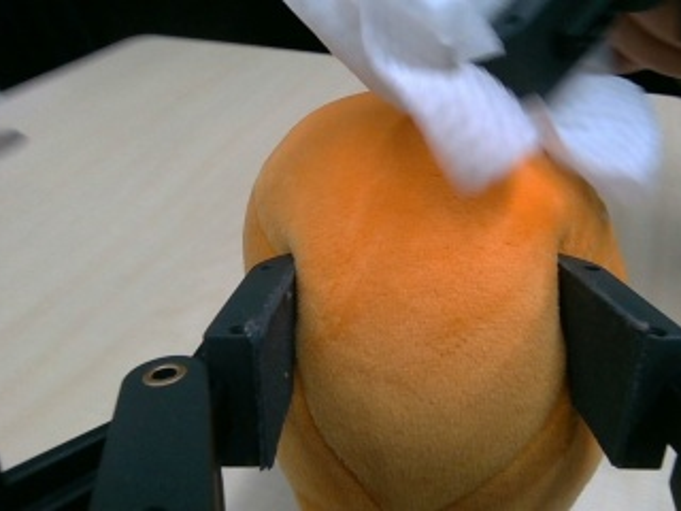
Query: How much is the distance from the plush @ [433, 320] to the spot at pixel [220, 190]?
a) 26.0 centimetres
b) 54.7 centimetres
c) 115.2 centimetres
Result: a)
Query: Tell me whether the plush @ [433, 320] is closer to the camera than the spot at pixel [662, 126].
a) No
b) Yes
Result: b)
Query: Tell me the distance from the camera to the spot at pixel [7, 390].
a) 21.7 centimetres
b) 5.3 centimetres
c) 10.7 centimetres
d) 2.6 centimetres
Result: a)
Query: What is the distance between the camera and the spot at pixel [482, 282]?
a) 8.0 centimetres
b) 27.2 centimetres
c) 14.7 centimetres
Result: a)
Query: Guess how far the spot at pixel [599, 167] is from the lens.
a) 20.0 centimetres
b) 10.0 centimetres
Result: b)
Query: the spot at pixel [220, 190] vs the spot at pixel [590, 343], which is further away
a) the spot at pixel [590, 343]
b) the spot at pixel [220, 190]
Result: b)
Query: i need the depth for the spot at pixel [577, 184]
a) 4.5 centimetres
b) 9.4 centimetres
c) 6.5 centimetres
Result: b)
